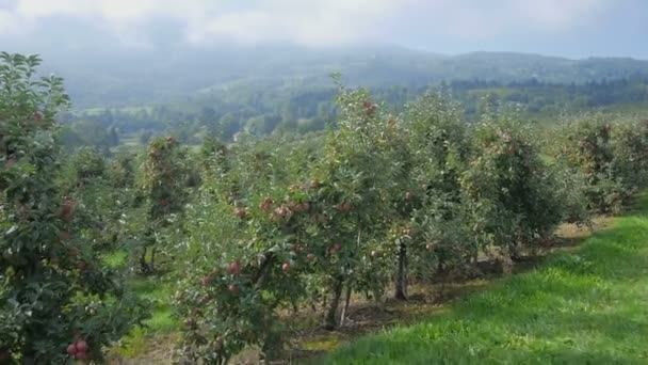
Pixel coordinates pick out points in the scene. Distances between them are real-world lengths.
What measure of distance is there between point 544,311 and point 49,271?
301 inches

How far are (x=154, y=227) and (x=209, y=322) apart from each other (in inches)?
323

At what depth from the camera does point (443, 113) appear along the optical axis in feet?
48.0

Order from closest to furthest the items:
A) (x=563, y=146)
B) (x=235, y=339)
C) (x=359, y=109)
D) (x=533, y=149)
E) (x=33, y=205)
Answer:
1. (x=33, y=205)
2. (x=235, y=339)
3. (x=359, y=109)
4. (x=533, y=149)
5. (x=563, y=146)

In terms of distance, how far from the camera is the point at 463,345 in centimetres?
792

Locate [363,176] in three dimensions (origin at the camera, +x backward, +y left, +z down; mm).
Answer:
(-8258, -552, -81)

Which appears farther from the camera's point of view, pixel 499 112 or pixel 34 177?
pixel 499 112

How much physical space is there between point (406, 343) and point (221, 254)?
2836 mm

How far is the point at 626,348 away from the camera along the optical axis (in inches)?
317

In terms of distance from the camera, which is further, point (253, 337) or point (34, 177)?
point (253, 337)

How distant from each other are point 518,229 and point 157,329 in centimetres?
861

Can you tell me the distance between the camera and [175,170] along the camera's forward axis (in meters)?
18.2

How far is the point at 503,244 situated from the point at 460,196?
5.97 ft

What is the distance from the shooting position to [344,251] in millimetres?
8281

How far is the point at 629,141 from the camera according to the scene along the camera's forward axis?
2630 cm

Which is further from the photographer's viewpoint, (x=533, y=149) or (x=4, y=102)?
(x=533, y=149)

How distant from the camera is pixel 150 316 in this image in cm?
604

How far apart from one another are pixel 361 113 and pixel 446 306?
4166mm

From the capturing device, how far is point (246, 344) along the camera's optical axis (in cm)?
789

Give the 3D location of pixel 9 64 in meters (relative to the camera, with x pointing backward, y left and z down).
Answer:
(-5.66, 2.98, -1.11)

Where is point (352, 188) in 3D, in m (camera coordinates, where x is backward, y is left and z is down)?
(-8.00, -0.38, 0.08)

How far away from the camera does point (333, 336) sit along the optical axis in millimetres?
9977

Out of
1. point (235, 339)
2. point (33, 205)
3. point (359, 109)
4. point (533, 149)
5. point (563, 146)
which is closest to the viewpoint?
point (33, 205)
